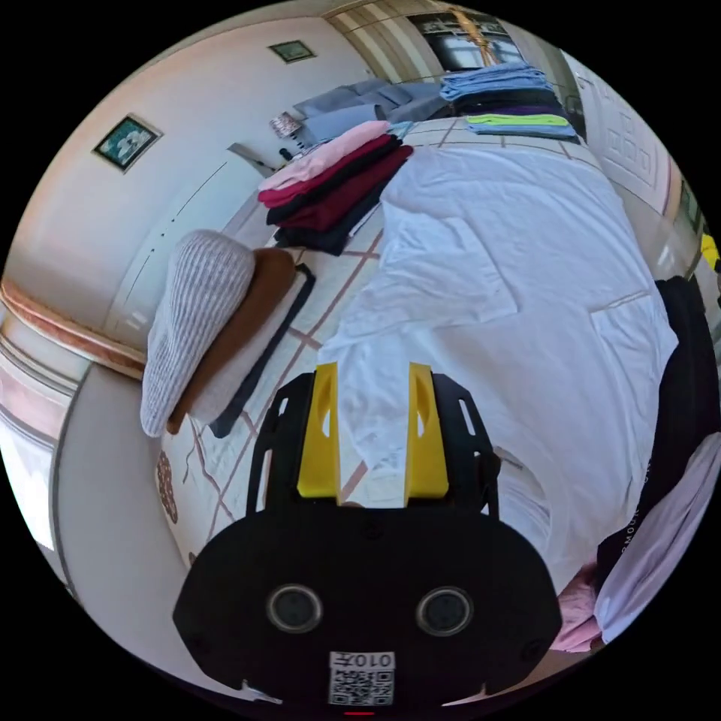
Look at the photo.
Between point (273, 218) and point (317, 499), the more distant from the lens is point (273, 218).
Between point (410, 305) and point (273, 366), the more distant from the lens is point (273, 366).
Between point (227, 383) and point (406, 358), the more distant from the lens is point (227, 383).
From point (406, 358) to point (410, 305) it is 7.5 cm.
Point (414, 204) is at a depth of 33.0 cm.
